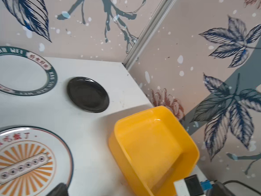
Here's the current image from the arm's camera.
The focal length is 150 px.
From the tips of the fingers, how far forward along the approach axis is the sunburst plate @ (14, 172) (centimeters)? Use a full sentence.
The approach-axis offset between the TCP and the sunburst plate @ (14, 172) is 14.5 cm.
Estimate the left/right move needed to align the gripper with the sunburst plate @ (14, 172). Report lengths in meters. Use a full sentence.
Compared with the fingertips, the sunburst plate @ (14, 172) sits off to the side by 0.238 m to the left.
